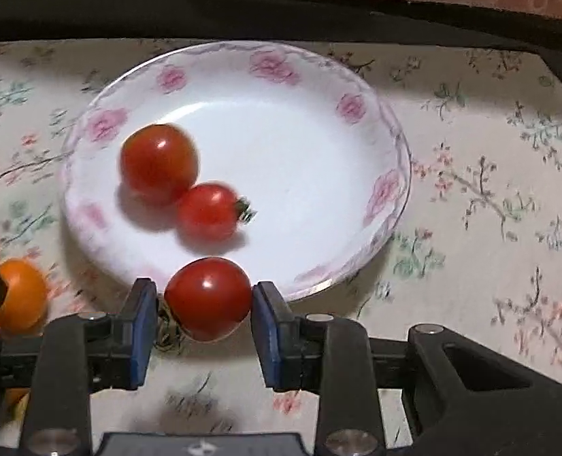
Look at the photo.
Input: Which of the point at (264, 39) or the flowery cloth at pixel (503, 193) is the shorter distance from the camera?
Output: The flowery cloth at pixel (503, 193)
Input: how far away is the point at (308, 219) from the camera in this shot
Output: 26.5 cm
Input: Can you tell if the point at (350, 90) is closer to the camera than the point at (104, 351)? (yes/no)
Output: No
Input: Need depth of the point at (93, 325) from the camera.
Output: 10.2 cm
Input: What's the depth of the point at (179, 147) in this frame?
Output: 24.5 cm
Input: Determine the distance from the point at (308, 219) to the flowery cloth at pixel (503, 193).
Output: 12.4 cm
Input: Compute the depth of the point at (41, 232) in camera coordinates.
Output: 26.0 cm
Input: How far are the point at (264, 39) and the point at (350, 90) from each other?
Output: 8.6 cm
